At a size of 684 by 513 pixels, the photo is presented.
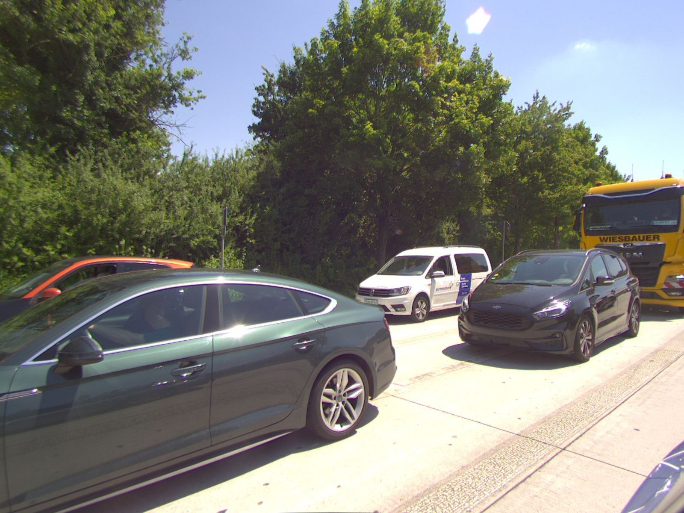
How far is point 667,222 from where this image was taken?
1095 centimetres

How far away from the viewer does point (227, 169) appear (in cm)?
1556

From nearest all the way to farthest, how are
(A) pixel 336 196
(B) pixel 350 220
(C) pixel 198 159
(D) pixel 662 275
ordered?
(D) pixel 662 275
(C) pixel 198 159
(B) pixel 350 220
(A) pixel 336 196

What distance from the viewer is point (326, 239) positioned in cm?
1731

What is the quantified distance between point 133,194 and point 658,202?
1533 cm

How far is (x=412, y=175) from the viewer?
15.6 metres

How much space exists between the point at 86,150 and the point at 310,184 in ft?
27.1

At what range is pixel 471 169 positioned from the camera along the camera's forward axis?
15013 mm

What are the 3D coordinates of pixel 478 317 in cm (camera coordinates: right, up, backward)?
(206, -89, -648)

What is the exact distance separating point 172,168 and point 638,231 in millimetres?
13857

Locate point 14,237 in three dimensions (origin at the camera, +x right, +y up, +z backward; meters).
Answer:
(-7.82, 0.45, -9.98)

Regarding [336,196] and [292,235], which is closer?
[292,235]

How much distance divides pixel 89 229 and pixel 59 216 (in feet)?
2.88

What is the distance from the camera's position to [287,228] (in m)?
16.4

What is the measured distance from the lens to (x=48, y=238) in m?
10.7

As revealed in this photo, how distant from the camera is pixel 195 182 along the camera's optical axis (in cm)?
1436

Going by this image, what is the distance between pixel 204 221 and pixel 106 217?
3.23 metres

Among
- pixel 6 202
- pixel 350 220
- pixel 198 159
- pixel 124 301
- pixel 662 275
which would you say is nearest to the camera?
pixel 124 301

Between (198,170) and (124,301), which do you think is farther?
(198,170)

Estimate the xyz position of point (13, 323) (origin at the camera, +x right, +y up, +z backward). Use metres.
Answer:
(-2.55, -0.50, -3.25)

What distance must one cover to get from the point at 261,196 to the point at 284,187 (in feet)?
4.06

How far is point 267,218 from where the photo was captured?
15.4 m

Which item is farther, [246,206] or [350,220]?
[350,220]
